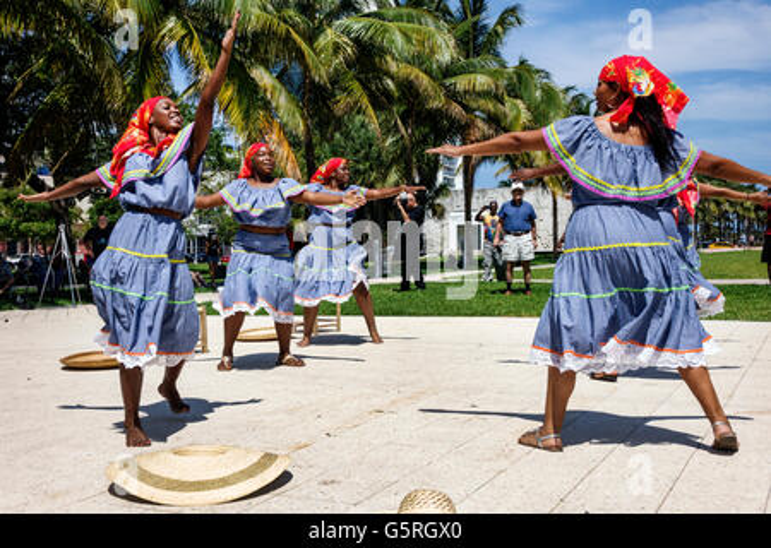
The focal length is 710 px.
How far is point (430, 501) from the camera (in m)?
2.373
